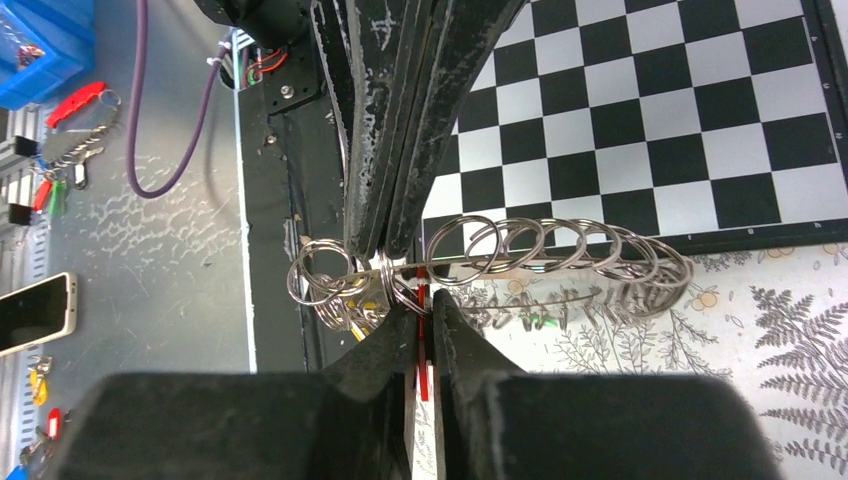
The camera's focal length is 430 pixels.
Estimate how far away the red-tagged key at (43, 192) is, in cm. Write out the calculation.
True size: about 4.7 cm
Edge pixels: (36, 211), (48, 180)
Size in pixels = sqrt((48 - 36)^2 + (211 - 180)^2) = 33 px
Depth = focal length * true size / size in pixels = 430 * 4.7 / 33 = 61.2 cm
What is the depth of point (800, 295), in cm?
28.2
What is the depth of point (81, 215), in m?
0.571
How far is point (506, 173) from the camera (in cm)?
34.9
